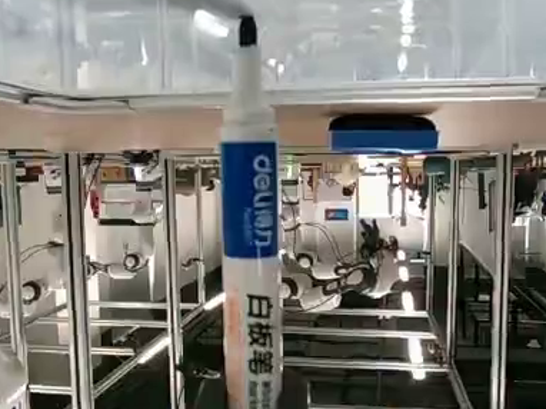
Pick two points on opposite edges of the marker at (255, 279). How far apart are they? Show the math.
Physical size ≈ 1.3 cm
Opposite edges: (223, 281), (278, 279)
Size in the image = √((278 − 223)² + (281 − 279)²) = 55 px
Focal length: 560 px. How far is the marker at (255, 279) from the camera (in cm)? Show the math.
Depth = focal length × physical size ÷ size in the image = 560 × 1.3 ÷ 55 = 13.2 cm
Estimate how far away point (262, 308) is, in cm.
13.2
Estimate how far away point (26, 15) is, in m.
0.140
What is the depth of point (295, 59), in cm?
20.4
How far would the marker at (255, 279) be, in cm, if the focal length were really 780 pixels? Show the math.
Depth = focal length × physical size ÷ size in the image = 780 × 1.3 ÷ 55 = 18.4 cm
